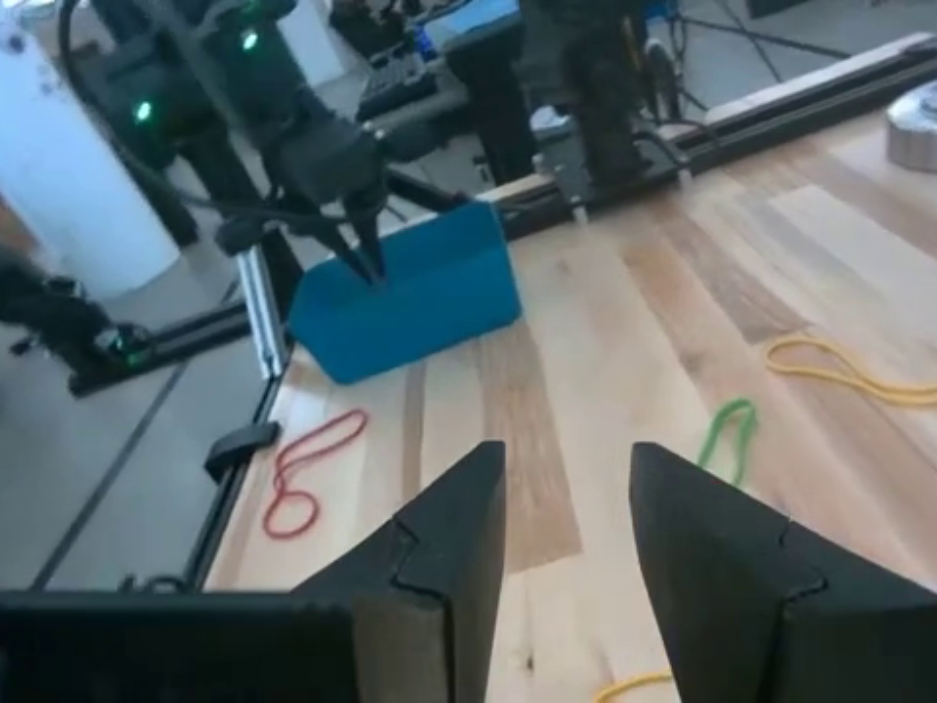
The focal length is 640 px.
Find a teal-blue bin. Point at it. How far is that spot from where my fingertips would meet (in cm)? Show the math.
Where the fingertips would meet: at (571, 462), depth ≈ 10.9 cm
Teal-blue bin: at (371, 329), depth ≈ 49.6 cm
Ahead = object depth - fingertip depth = 49.6 - 10.9 = 38.7 cm
Right of the fingertips ≈ -11.8 cm
Down from the fingertips ≈ -3.9 cm
Distance = √(ahead² + right² + down²) = √(38.7² + (-11.8)² + (-3.9)²) = 40.6 cm
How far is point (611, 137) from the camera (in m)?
0.610
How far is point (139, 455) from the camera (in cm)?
228.6
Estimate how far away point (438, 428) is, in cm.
43.4
